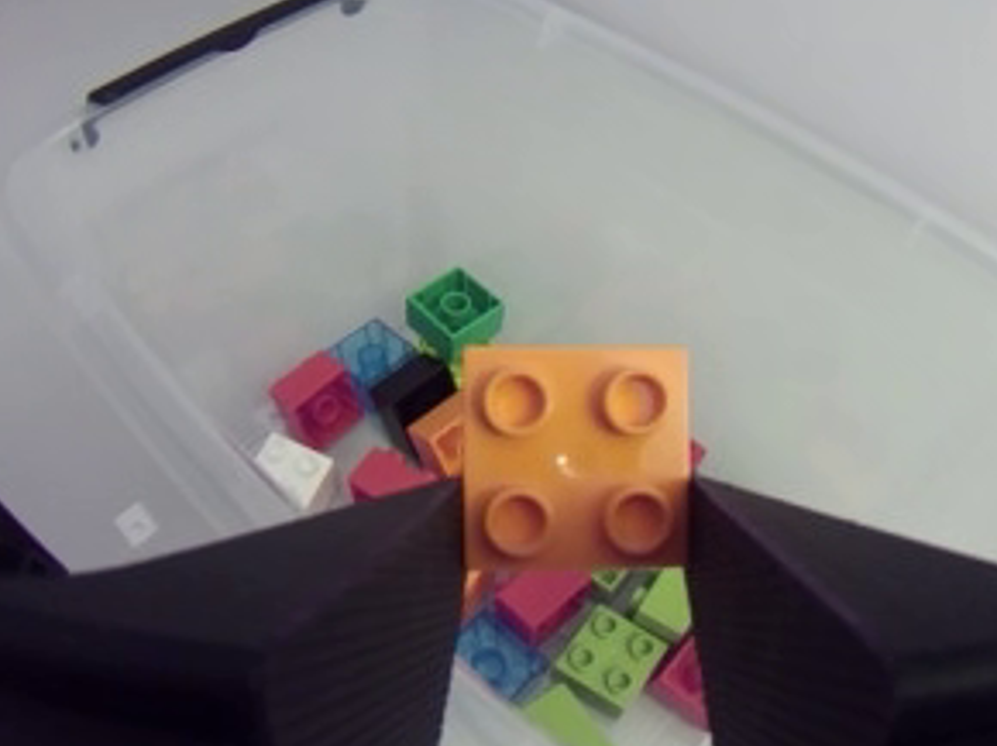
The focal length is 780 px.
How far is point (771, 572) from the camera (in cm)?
6.7
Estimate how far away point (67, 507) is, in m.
0.29
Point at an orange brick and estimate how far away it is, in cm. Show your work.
Location: (575, 448)
Opposite edges: (465, 458), (689, 458)
Size in pixels = 689 - 465 = 224 px
True size ≈ 3.0 cm
Depth = focal length × true size / size in pixels = 780 × 3.0 / 224 = 10.4 cm
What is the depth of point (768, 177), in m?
0.24
